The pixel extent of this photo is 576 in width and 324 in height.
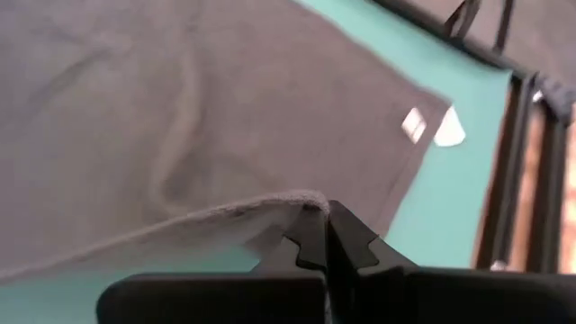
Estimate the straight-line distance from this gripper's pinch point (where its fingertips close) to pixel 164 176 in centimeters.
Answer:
19.8

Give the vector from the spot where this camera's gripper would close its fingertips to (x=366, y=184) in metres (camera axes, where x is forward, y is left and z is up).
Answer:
(0.194, -0.067, -0.003)

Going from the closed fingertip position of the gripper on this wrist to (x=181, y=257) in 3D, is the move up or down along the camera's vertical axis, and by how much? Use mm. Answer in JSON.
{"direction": "down", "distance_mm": 61}

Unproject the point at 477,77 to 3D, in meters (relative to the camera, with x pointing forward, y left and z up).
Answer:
(0.395, -0.253, 0.117)

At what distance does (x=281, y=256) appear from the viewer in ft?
0.211

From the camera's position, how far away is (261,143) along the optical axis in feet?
0.980

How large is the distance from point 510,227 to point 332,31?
30.9cm

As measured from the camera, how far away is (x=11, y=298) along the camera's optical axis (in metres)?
0.212

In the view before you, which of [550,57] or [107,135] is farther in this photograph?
[550,57]

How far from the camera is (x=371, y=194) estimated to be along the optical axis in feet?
0.982

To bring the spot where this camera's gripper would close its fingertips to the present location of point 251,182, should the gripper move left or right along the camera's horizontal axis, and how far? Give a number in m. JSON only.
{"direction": "left", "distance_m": 0.049}

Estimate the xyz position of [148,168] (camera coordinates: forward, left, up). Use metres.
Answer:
(0.262, 0.128, -0.005)

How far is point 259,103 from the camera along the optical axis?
31.7 centimetres

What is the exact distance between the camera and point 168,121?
28.4 centimetres

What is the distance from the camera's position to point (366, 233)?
0.077 m

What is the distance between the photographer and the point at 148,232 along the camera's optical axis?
0.238m

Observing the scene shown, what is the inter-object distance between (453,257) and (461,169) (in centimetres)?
10.2

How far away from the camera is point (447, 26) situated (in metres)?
0.408

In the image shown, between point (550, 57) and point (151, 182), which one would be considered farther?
point (550, 57)

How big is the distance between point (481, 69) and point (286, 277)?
0.476 meters

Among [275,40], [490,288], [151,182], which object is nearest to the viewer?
[490,288]

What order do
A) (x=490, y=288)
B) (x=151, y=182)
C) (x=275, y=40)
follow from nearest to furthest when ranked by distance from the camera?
1. (x=490, y=288)
2. (x=151, y=182)
3. (x=275, y=40)

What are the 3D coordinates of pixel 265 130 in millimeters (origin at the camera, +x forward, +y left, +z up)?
(306, 27, 35)

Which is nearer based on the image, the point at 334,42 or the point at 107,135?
the point at 107,135

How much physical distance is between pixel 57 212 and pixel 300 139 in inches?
8.73

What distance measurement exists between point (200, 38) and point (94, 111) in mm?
138

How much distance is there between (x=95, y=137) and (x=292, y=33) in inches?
9.78
